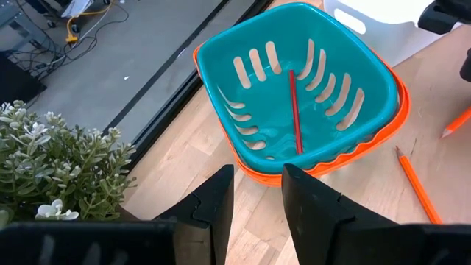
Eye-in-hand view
If a pointer landed on the red pencil at (291, 72) when it was meant for the orange pencil at (427, 205), which direction would correct it, left or right?
=> Right
If they were matching objects, which would take up more pixels in this wrist-camera shot, the orange pencil at (427, 205) or the red pencil at (291, 72)?
=> The orange pencil
Would the left arm have the shorter reach to the orange pencil at (427, 205), if arms stood at the photo's left and right edges?
=> No
